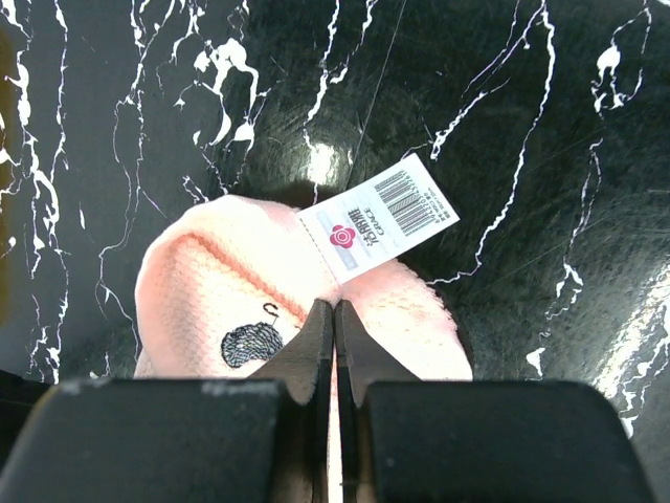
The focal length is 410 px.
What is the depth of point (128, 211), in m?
0.201
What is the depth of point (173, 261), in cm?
16.5
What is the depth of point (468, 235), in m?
0.152
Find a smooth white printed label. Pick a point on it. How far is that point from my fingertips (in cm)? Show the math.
Where the fingertips would meet: at (334, 309), depth ≈ 14.9 cm
Smooth white printed label: at (380, 219), depth ≈ 14.9 cm
Forward = object depth - fingertip depth = 14.9 - 14.9 = 0.0 cm
Right of the fingertips ≈ 1.7 cm
Down from the fingertips ≈ -3.3 cm
Total distance = √(forward² + right² + down²) = √(0.0² + 1.7² + (-3.3)²) = 3.7 cm
